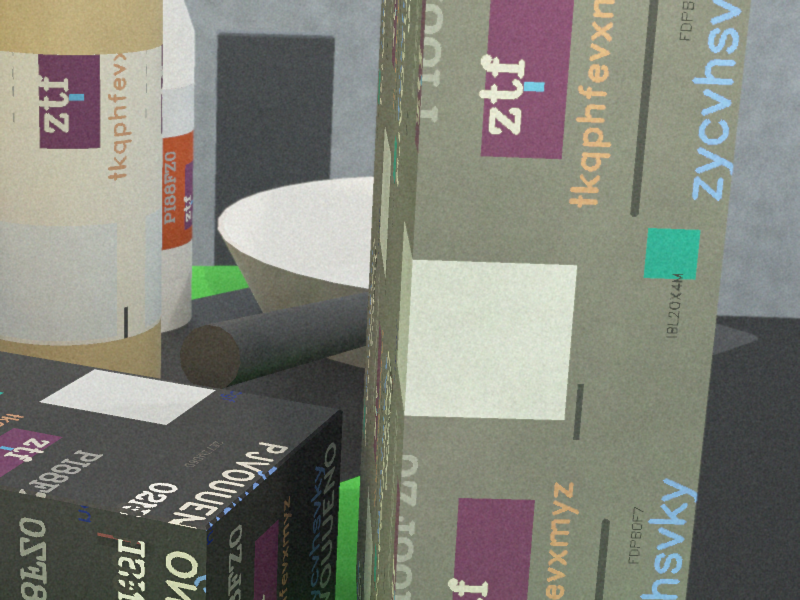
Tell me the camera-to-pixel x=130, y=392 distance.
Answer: About 49.5 cm from the camera.
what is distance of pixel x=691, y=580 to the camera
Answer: Estimated at 263.8 cm.
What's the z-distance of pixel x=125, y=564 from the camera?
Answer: I'd estimate 41.6 cm.
